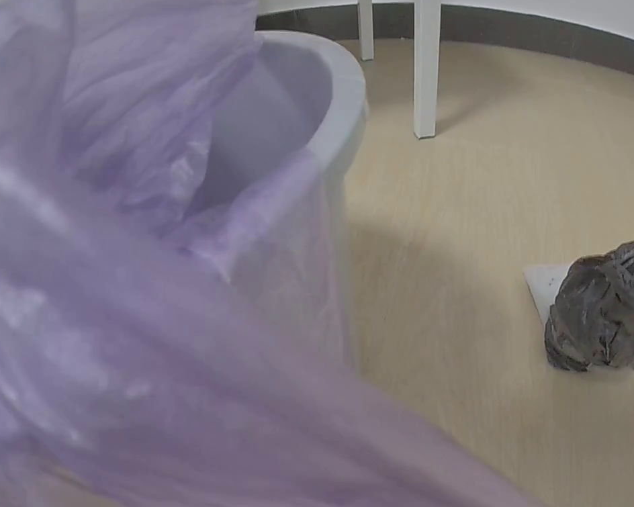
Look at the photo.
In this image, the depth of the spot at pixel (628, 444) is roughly one hundred eighty-nine millimetres.
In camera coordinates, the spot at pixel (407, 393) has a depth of two hundred seventy-two millimetres.
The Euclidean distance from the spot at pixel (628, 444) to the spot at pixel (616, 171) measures four hundred eighteen millimetres.
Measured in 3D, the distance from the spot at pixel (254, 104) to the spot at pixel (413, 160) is three hundred twenty-six millimetres.
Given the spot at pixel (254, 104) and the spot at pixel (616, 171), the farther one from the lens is the spot at pixel (616, 171).
